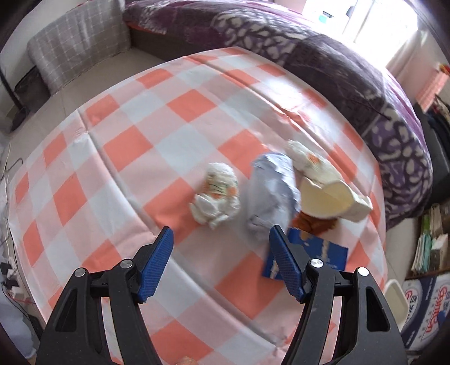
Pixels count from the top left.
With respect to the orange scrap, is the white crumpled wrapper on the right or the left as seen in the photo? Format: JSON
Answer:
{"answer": "left"}
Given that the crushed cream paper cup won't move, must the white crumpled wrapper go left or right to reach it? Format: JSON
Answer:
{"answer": "right"}
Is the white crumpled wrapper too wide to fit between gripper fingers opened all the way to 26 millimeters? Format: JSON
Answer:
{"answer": true}
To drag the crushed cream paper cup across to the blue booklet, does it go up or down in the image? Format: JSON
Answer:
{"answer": "down"}
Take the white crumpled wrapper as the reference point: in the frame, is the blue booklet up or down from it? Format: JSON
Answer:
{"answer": "down"}
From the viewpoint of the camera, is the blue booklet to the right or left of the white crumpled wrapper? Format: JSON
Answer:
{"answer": "right"}
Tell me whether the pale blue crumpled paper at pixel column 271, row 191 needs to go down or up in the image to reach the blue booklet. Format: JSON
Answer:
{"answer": "down"}
